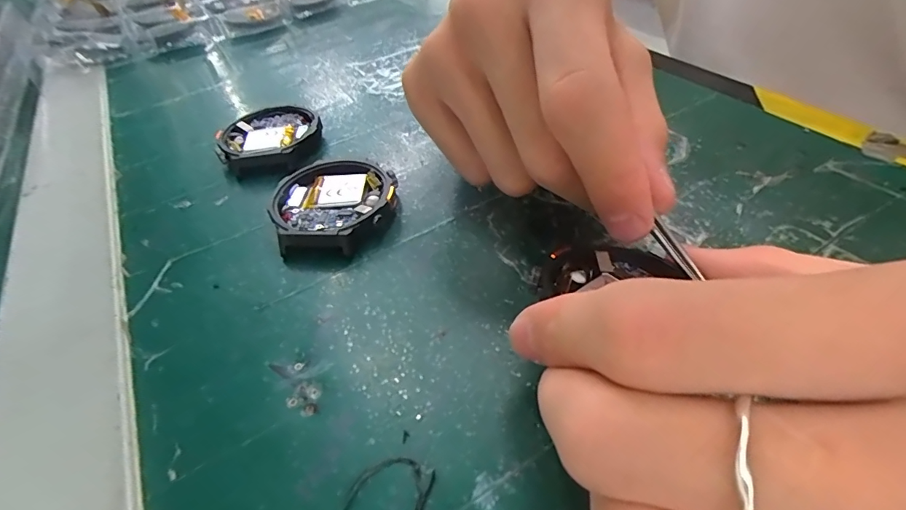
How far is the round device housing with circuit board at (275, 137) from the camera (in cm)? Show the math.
Edge pixels: (215, 147), (321, 133)
Actual span: about 5.3 cm
Span in the image = sqrt((321 - 215)^2 + (147 - 133)^2) = 107 px
Focal length: about 440 px
Depth = focal length * actual span / span in the image = 440 * 5.3 / 107 = 21.8 cm
